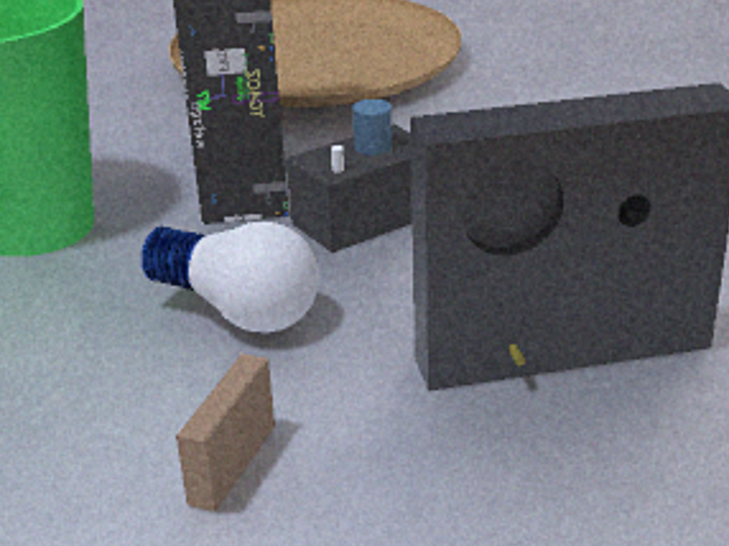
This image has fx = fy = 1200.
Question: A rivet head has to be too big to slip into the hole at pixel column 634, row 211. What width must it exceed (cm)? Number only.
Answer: 1.4

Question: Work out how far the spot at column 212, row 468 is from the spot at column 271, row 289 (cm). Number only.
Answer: 10.2

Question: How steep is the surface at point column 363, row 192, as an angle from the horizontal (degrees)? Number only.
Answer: 90

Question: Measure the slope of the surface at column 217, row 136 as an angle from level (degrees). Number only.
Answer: 90

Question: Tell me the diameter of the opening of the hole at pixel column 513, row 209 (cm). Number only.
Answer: 4.0

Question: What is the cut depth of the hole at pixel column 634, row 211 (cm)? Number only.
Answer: 1.3

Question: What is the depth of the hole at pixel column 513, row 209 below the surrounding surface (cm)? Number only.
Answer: 0.7

